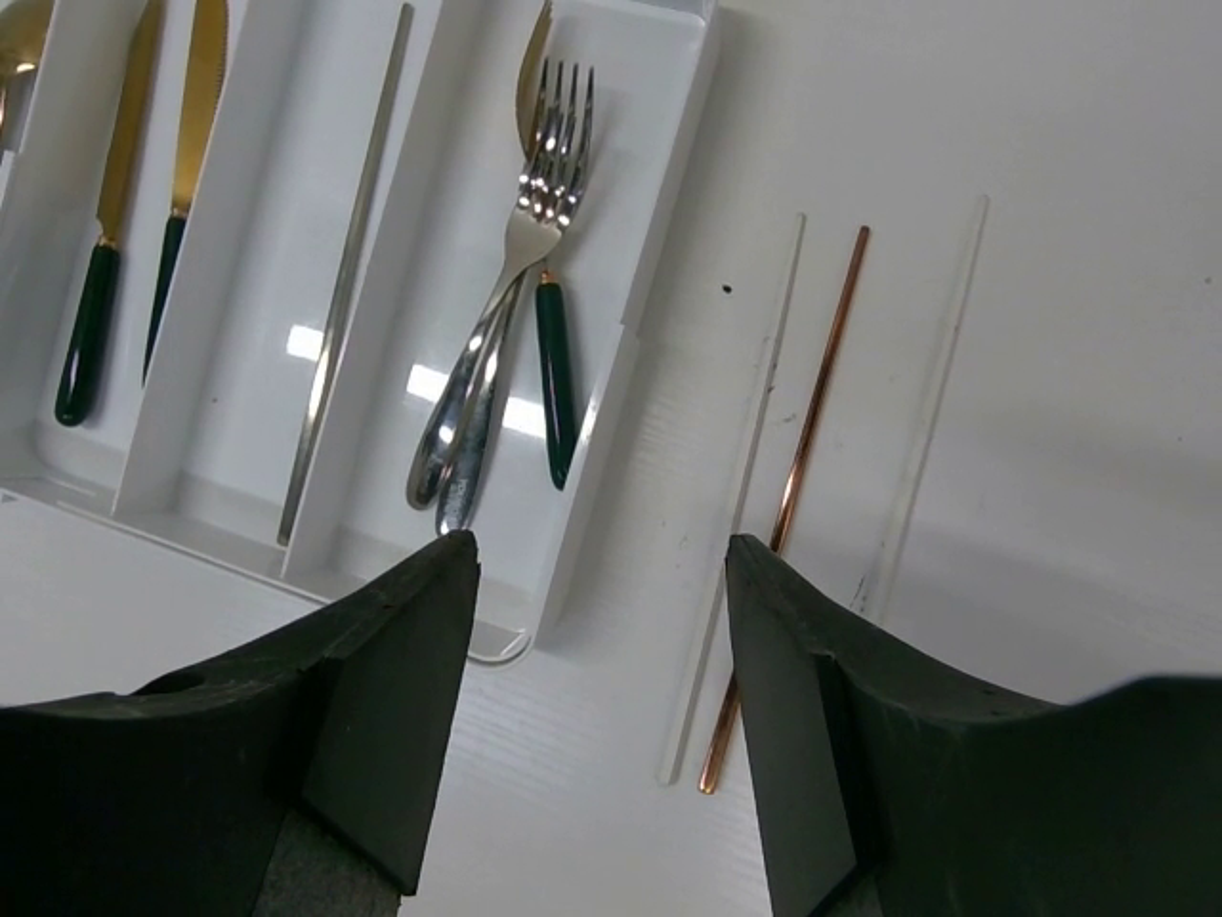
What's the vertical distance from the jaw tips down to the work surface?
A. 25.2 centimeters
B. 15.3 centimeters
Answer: B. 15.3 centimeters
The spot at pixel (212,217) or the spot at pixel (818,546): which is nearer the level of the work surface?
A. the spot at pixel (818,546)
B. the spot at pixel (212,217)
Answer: A. the spot at pixel (818,546)
